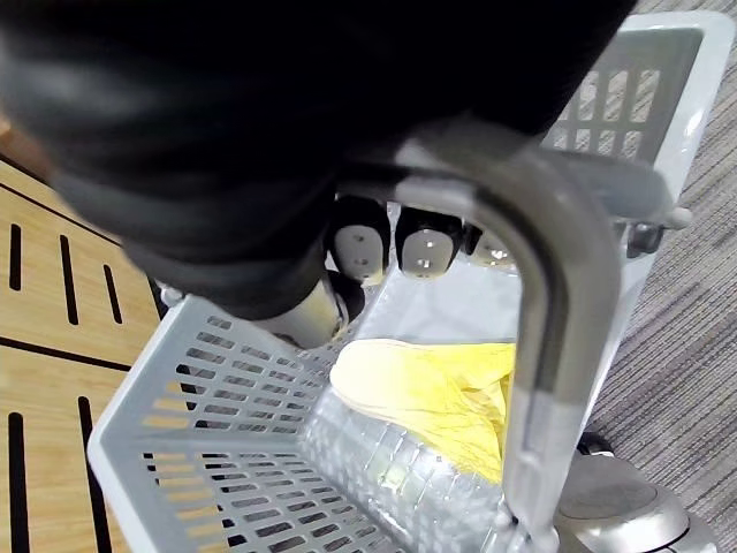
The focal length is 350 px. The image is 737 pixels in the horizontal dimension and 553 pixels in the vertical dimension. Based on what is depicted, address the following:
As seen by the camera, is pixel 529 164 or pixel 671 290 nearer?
pixel 529 164

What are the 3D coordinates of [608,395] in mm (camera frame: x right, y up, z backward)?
(375, -160, -524)

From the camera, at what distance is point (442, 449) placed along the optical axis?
317 mm

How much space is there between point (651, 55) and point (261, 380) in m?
0.357

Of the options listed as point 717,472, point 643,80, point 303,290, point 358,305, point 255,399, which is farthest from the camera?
point 717,472

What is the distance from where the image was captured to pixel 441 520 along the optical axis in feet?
1.031

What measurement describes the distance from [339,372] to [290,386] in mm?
51

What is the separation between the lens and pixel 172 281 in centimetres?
6.9

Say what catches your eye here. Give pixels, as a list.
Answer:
- yellow vegetable (433, 386)

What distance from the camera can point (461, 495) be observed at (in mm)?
312

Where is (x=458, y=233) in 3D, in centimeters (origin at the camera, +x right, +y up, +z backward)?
(2.7, 1.5, -9.5)

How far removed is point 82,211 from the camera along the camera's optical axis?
5.6cm

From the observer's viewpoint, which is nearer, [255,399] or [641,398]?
[255,399]

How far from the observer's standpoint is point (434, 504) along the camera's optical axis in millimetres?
320

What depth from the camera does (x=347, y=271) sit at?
0.105 m

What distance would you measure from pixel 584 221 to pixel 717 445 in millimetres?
634

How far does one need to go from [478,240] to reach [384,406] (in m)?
0.278

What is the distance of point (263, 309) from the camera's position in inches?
3.17
